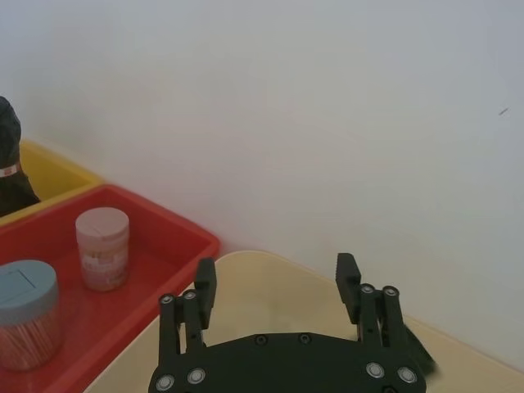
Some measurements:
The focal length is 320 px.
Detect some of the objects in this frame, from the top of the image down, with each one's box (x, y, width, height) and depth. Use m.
1. black plastic bag: [0, 96, 39, 121]; 0.362 m
2. yellow plastic tray: [0, 140, 103, 86]; 0.425 m
3. red plastic tray: [0, 186, 219, 207]; 0.387 m
4. clear plastic jar: [76, 207, 53, 84]; 0.309 m
5. clear plastic jar: [0, 260, 62, 111]; 0.246 m

